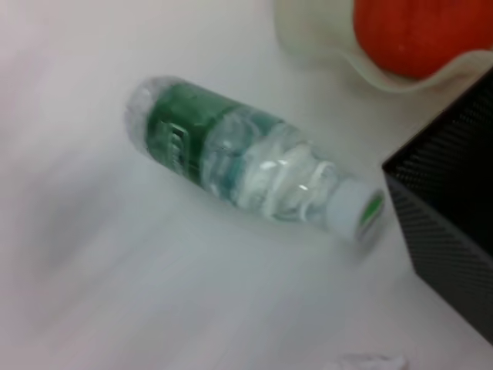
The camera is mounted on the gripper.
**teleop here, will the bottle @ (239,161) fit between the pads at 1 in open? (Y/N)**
N

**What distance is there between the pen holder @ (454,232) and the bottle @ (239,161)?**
Around 5.3 in

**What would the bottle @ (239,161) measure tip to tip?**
Around 7.1 in

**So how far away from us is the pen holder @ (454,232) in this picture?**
Around 5.9 in

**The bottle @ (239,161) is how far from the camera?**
Around 10.2 in

